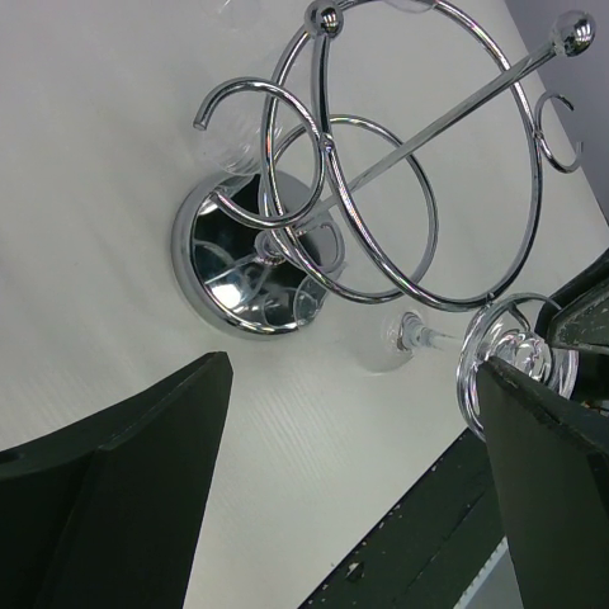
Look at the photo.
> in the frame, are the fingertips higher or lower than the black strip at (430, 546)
Higher.
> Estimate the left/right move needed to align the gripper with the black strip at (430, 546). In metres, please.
0.077m right.
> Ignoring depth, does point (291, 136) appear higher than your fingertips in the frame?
Yes.
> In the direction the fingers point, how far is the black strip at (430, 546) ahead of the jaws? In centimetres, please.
Approximately 4.5cm.
